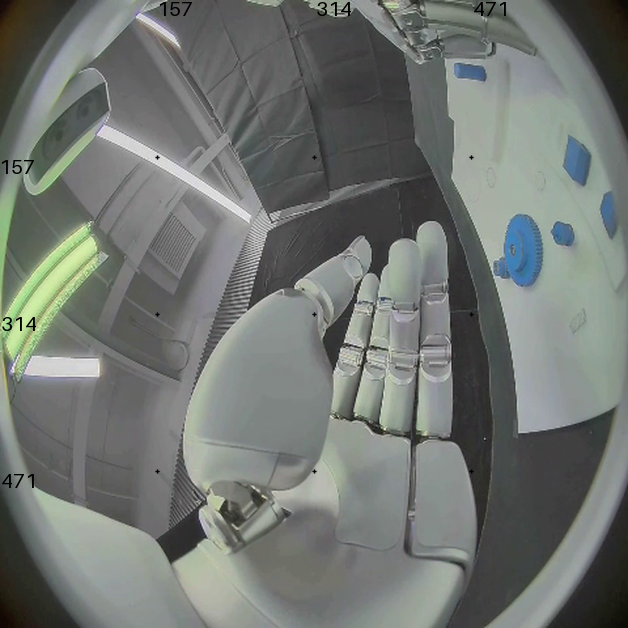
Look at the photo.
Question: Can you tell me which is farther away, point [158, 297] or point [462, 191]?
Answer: point [158, 297]

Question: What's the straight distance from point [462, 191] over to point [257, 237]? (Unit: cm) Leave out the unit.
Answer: 155.7

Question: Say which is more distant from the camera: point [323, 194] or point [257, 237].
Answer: point [257, 237]

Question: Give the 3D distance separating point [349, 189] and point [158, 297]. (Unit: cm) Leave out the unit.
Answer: 174.6

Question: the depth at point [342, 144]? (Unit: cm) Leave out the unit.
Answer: 91.8

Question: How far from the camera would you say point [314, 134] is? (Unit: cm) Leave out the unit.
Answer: 88.4

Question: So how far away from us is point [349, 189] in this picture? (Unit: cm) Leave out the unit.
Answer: 117.7

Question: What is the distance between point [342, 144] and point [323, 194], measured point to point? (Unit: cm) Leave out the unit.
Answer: 34.3

